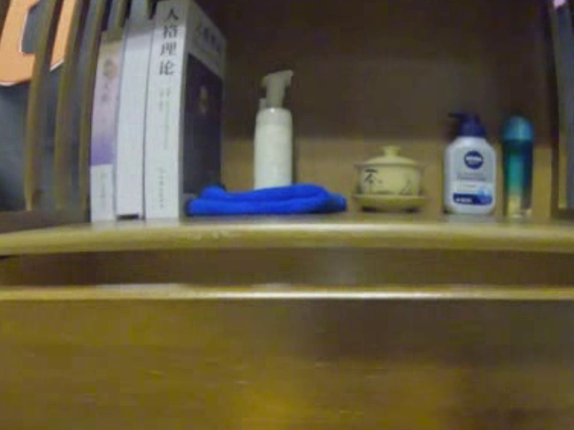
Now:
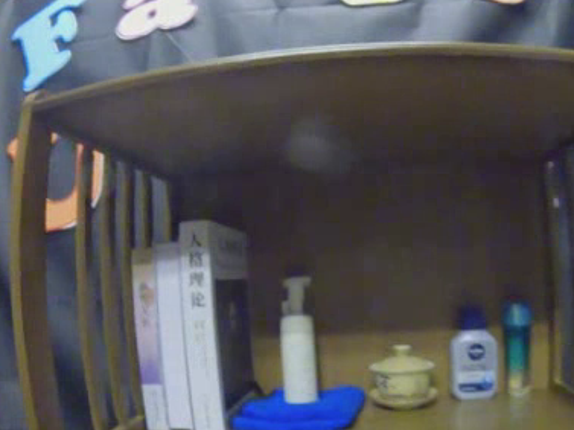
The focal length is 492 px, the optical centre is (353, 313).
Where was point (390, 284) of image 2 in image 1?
[379, 99]
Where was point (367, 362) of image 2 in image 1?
[350, 164]
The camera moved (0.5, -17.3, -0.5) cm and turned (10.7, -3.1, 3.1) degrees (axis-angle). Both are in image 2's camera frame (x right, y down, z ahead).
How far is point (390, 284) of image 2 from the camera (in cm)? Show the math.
Match in image 1: (379, 99)
Lens distortion: too large to triangulate
Estimated depth ≈ 66.5 cm
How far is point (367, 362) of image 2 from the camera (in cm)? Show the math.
Match in image 1: (350, 164)
Lens distortion: too large to triangulate
Estimated depth ≈ 67.0 cm
